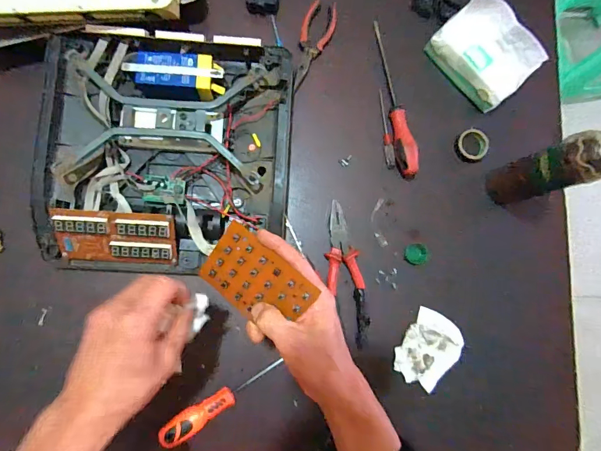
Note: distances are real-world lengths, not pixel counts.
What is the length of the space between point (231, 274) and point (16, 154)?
16.37 inches

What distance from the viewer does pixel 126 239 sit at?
0.494m

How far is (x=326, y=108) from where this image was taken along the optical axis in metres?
0.588

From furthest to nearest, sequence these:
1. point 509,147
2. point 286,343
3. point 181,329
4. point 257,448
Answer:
point 509,147 > point 257,448 > point 181,329 > point 286,343

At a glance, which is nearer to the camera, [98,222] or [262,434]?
[98,222]

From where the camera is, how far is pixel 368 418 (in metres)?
0.336

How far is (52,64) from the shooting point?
1.680ft

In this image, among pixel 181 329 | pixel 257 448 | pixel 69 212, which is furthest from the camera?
pixel 257 448

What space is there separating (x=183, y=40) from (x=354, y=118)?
0.268m

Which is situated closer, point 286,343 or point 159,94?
point 286,343

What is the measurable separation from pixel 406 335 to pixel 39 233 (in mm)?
521

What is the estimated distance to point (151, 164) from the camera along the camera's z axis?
541 mm

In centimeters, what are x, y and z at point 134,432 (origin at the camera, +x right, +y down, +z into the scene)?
(-22.2, 27.7, 51.4)

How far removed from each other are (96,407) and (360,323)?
35.2cm

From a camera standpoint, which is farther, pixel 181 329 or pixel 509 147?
pixel 509 147

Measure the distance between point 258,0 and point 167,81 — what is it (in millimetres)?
214

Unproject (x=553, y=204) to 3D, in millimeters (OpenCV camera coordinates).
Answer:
(396, -32, 598)

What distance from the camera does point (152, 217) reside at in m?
0.486

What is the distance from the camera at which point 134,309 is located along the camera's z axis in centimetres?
31.2

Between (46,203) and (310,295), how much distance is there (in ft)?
1.242

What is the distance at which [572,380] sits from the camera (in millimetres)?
579

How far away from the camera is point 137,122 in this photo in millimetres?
504

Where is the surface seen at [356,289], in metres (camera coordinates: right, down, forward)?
(0.080, 0.091, 0.548)
